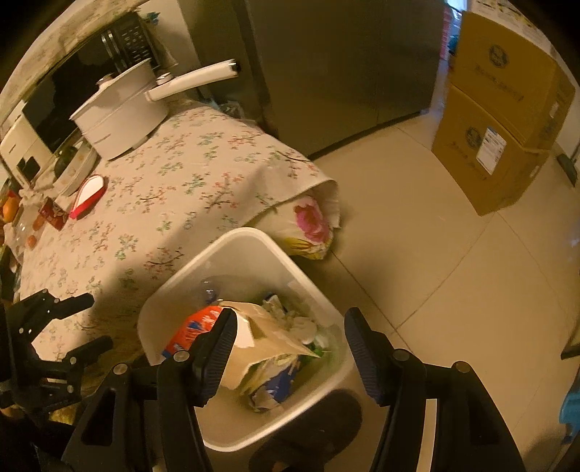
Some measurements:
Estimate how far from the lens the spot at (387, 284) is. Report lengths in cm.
About 48.9 cm
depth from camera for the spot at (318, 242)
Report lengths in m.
About 0.377 m
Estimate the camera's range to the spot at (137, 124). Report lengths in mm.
About 334 mm
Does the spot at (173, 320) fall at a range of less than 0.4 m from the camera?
Yes
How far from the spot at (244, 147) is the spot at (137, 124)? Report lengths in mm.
About 300 mm
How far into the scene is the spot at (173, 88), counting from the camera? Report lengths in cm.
About 30.3 cm
